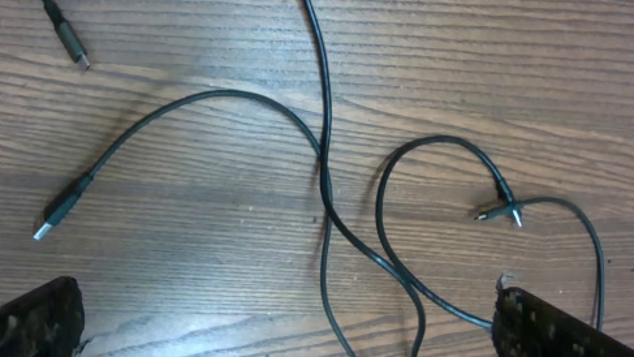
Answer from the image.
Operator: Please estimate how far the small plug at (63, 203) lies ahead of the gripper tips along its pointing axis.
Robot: 14.6 centimetres
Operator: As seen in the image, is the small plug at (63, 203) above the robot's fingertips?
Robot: yes
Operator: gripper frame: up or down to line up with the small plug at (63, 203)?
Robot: down
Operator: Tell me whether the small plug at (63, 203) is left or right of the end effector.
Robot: left
